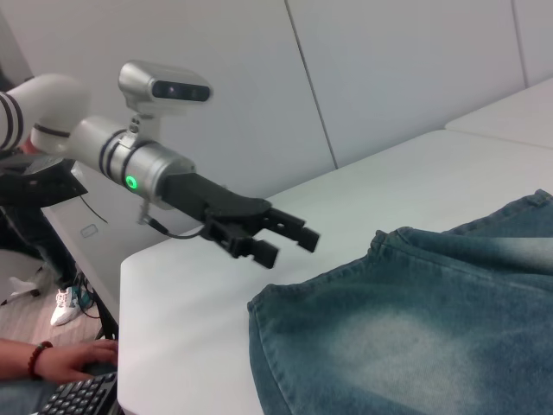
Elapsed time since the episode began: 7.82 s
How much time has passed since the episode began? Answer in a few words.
7.82 seconds
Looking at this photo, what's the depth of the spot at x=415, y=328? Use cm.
42.8 centimetres
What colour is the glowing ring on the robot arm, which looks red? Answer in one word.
Green
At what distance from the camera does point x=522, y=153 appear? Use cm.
70.1 centimetres
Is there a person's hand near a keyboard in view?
Yes, a hand is beside a keyboard at the lower left.
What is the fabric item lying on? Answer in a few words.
A white tabletop
